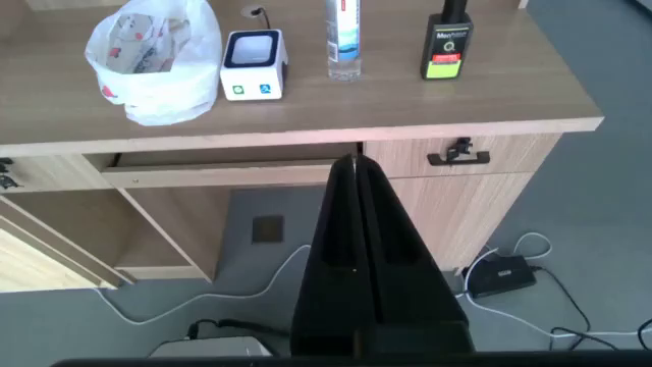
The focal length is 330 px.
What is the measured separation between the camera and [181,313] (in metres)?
1.05

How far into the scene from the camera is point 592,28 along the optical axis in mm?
1880

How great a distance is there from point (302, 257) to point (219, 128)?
69.0cm

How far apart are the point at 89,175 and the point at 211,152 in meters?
0.25

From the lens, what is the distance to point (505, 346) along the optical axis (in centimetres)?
104.1

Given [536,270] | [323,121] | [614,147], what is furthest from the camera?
[614,147]

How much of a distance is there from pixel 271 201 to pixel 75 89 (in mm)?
728

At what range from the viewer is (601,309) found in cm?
108.3

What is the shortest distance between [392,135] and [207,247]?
80.2 cm

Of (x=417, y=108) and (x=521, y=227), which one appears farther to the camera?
(x=521, y=227)

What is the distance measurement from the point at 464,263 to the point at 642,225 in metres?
0.80

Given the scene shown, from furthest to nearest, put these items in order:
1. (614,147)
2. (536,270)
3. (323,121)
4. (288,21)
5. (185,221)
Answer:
1. (614,147)
2. (536,270)
3. (185,221)
4. (288,21)
5. (323,121)

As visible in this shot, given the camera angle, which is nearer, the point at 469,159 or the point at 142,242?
the point at 469,159

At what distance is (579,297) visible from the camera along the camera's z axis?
1.11 meters

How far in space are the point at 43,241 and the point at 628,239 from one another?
1.88m

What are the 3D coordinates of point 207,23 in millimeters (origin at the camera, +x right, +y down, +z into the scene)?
(-205, -277, 581)

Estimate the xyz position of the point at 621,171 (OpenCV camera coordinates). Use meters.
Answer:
(1.240, -0.041, 1.369)

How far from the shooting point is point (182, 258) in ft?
3.41

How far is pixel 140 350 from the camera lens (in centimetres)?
100.5

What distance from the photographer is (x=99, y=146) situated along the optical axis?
0.55 metres

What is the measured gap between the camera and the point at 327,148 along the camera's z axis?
0.60 m

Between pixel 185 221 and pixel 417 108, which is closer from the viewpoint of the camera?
pixel 417 108

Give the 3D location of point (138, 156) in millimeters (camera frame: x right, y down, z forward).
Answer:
(-358, -48, 636)
